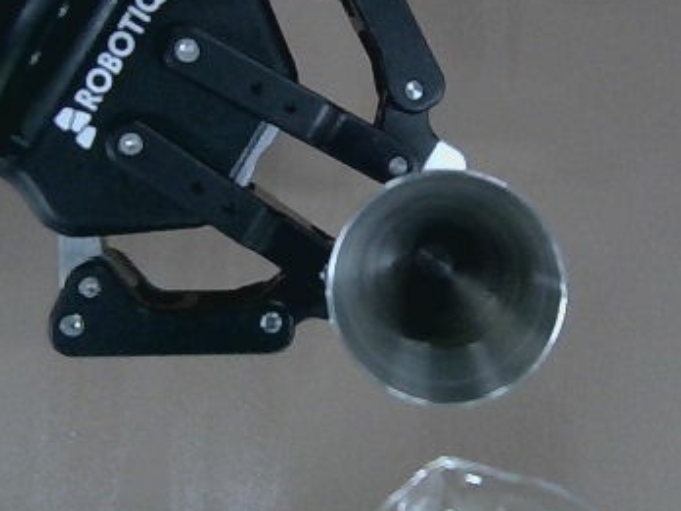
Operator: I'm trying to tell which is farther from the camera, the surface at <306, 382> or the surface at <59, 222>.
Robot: the surface at <306, 382>
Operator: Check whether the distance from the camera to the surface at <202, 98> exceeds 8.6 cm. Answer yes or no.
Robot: yes
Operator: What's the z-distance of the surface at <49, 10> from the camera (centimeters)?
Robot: approximately 19.2 cm
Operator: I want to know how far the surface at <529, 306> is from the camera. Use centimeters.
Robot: approximately 18.1 cm
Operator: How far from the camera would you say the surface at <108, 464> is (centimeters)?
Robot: approximately 43.5 cm
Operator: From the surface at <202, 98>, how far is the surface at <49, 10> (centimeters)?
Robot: approximately 3.7 cm
